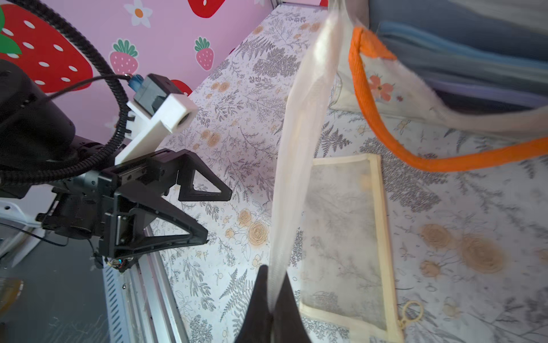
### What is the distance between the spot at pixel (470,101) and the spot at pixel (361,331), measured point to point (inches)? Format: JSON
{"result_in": 11.0}

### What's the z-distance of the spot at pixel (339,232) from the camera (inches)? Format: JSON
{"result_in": 11.5}

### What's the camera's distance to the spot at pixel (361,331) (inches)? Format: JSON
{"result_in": 9.3}

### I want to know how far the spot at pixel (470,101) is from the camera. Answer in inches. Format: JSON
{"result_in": 8.5}

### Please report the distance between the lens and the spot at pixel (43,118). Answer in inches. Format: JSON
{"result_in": 6.2}

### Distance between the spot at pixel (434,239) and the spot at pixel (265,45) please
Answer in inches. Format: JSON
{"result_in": 23.8}

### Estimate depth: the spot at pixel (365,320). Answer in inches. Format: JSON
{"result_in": 9.4}

